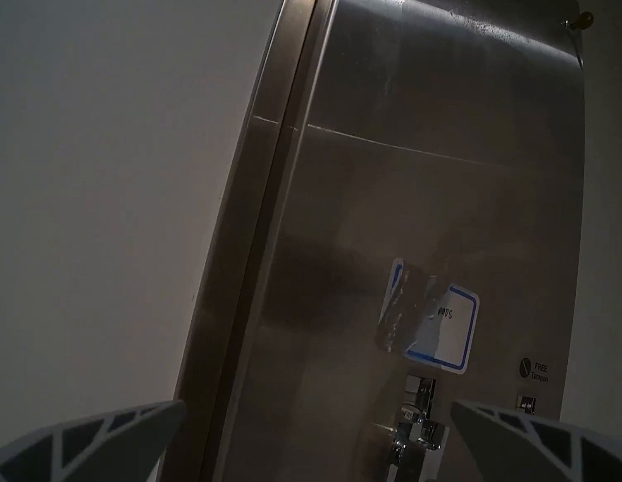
Am I right that the blue-bordered label at x=442, y=327 is closer to the camera than the point at x=189, y=415, or not? Write 1 for yes and 0 for no.
0

What's the camera's distance to the lever at x=413, y=452 in inches? Digits only.
9.1

Which is closer: the point at x=206, y=60, the point at x=38, y=215?
point at x=38, y=215

Could you check which is nearer to the camera, the point at x=47, y=199 or the point at x=397, y=89?
point at x=47, y=199

